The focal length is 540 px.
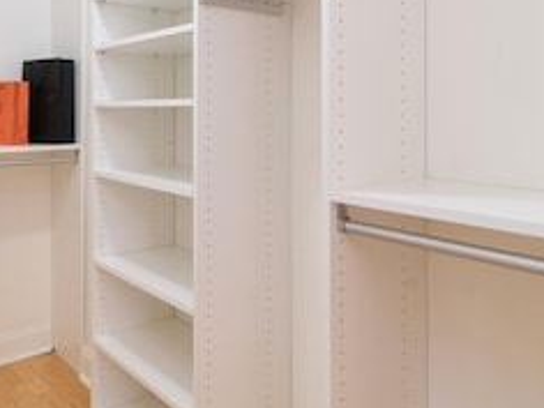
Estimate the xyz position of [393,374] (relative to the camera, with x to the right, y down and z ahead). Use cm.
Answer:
(25, 36, 135)

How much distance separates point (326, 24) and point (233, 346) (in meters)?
0.99

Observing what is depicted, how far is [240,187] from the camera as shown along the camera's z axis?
158cm

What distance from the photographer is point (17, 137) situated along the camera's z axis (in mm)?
2278

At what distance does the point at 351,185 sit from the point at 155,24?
1.30m

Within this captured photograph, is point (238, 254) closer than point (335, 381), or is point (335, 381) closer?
point (335, 381)

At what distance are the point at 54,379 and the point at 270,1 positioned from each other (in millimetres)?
1996

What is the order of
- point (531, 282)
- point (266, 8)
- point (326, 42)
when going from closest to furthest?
point (326, 42)
point (531, 282)
point (266, 8)

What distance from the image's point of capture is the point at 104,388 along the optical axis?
2.05 m

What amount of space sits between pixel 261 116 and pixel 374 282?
0.60 metres

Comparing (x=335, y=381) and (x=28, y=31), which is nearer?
(x=335, y=381)

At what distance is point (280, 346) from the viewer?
1.76 meters

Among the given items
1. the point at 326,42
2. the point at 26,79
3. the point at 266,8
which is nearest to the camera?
the point at 326,42

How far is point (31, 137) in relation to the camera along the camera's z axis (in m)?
2.32

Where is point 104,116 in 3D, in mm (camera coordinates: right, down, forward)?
(-628, -329, 1887)

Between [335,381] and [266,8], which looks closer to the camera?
[335,381]

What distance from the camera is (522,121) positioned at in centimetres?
119

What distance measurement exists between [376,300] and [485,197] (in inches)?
13.2

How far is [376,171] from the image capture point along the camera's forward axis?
1.21 metres

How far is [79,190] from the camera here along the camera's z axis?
2.42 m

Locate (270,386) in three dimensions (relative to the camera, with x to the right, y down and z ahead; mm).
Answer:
(-27, 525, 1753)

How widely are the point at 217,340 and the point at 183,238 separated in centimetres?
67

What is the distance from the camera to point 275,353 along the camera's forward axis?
1755 millimetres
